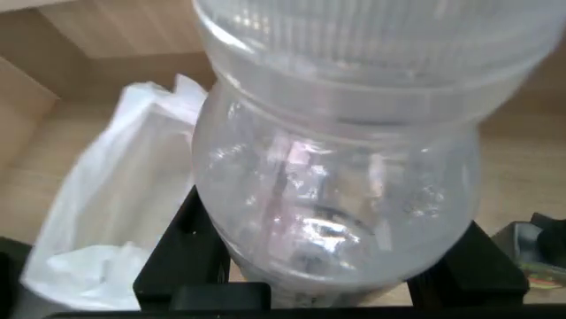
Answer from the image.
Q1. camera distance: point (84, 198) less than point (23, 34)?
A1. yes

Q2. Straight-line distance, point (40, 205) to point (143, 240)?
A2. My estimate is 27.5 cm.

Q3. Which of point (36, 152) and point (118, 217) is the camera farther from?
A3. Point (36, 152) is further away.

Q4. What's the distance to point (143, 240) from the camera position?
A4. 40.7 cm, roughly.

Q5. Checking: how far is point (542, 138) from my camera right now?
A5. Close to 37.1 cm.

